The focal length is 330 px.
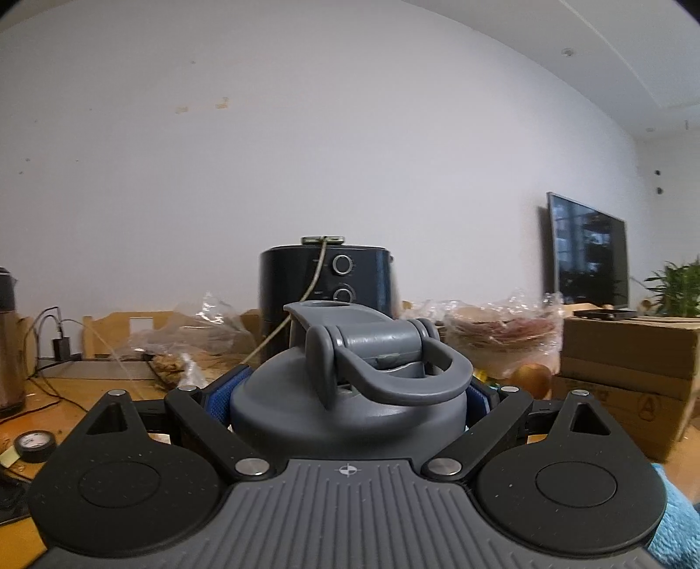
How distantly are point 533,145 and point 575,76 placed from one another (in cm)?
91.4

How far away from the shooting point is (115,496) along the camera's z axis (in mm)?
42

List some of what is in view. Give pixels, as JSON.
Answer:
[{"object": "tape roll", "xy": [34, 444]}, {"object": "cardboard box", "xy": [625, 372]}]

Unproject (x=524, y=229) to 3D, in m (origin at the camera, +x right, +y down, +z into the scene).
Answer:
(0.800, -0.298, 1.299)

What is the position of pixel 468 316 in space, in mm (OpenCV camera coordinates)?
(244, 43, 627)

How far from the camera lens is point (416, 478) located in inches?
2.22

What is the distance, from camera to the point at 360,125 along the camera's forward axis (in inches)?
41.09

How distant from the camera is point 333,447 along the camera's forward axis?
0.082 meters

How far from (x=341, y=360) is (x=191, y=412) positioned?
46 mm

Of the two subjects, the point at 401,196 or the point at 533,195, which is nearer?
the point at 401,196

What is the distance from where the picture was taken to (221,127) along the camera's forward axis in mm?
894

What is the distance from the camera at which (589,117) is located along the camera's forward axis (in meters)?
1.572

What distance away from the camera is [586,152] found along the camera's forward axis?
59.92 inches

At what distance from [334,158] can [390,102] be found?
14.15 inches

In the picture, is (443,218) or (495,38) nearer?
(443,218)

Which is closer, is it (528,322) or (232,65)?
(528,322)

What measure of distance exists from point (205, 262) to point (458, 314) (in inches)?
27.85

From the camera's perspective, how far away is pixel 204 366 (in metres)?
0.691
